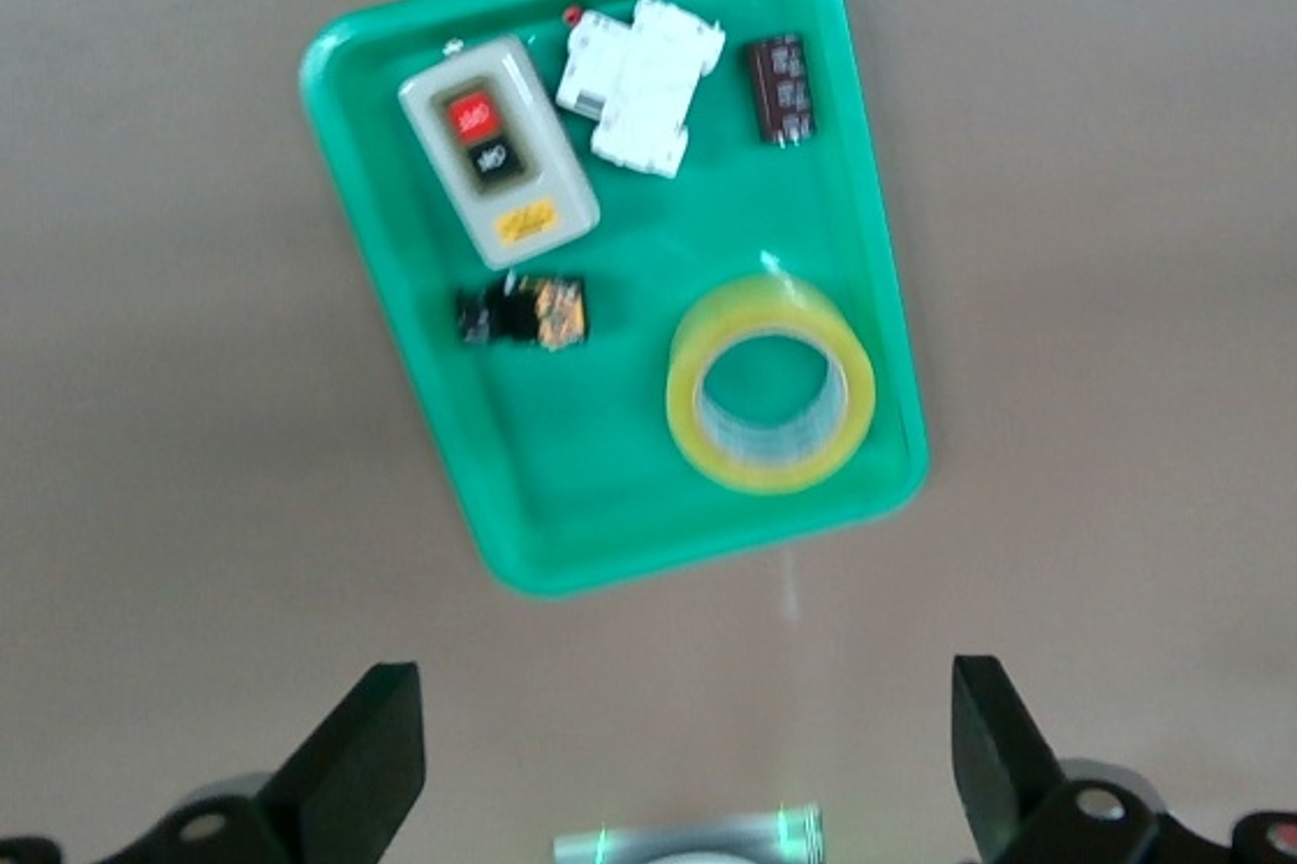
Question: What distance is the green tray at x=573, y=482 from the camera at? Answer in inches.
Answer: 21.1 inches

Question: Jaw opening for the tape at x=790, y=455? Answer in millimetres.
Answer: 109 millimetres

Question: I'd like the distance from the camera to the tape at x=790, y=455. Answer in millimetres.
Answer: 500 millimetres

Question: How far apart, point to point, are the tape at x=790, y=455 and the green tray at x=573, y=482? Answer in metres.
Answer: 0.135 metres

